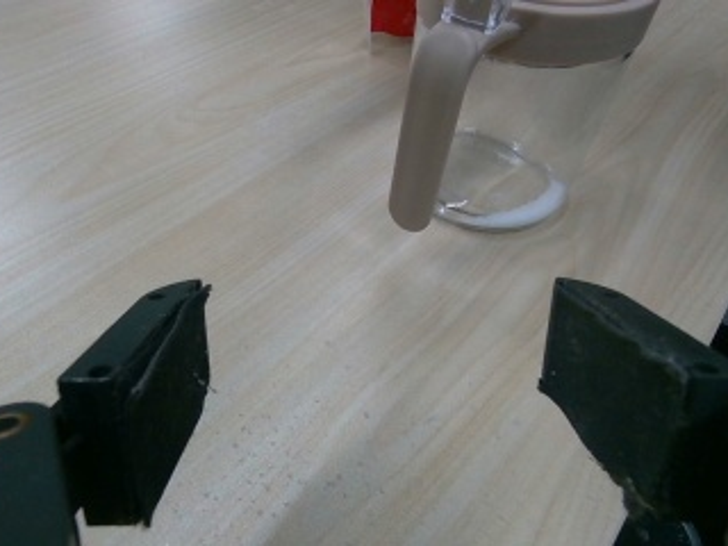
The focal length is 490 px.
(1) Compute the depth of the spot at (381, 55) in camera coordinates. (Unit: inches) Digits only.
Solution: 12.6
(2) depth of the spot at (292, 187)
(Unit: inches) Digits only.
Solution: 8.9
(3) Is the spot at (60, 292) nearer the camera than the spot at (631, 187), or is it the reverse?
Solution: spot at (60, 292)
